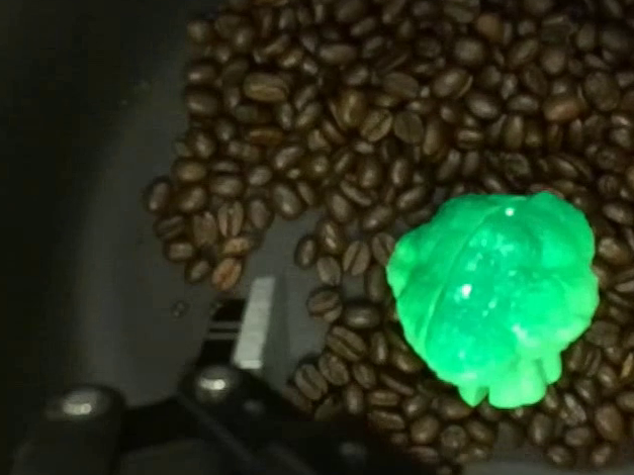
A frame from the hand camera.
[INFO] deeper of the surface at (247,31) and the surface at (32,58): surface at (247,31)
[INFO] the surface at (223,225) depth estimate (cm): 22.9
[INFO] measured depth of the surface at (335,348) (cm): 22.9
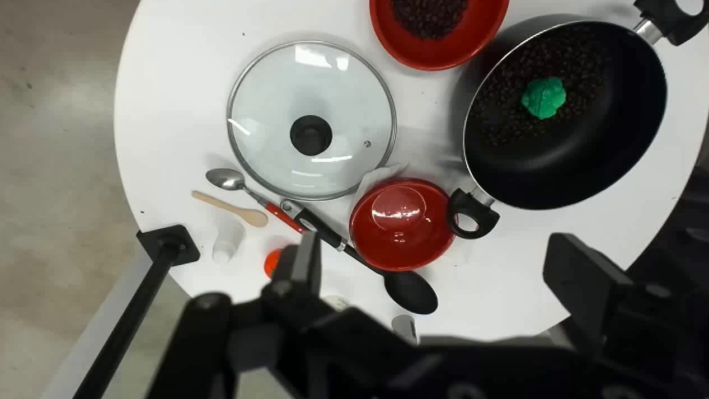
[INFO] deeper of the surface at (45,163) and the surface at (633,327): surface at (45,163)
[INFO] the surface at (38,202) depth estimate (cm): 150.6
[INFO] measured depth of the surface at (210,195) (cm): 66.9
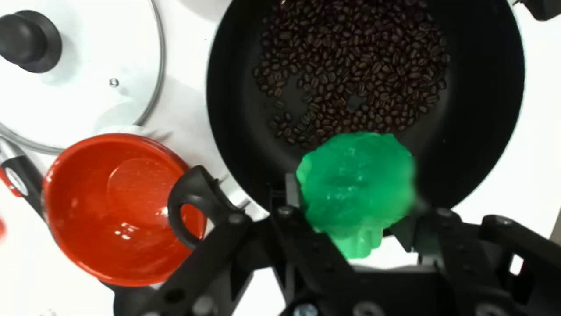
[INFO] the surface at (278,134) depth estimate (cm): 36.2
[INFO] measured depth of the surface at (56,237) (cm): 33.3
